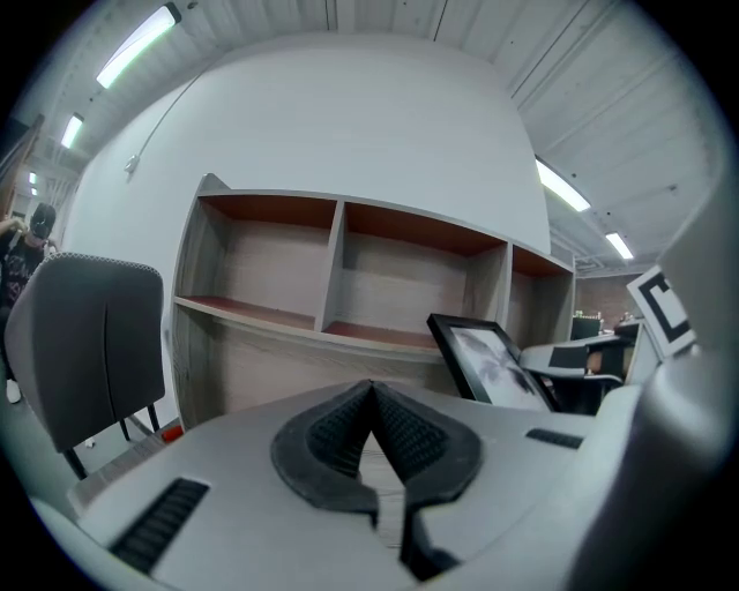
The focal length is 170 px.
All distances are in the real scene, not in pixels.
The straight-line distance between the spot at x=208, y=303 and the spot at x=512, y=360 is 19 in.
Judging by eye, the spot at x=301, y=204 is 11 in from the camera.
Measured point to point, the spot at x=299, y=222 and the spot at x=209, y=321 are 13 in apart.
The spot at x=512, y=360 is at a depth of 6 in.
The additional distance from the camera to the spot at x=299, y=222, beyond the spot at x=208, y=303, is 4 in.
The distance from the camera to the spot at x=224, y=304 comes out to 11 in.
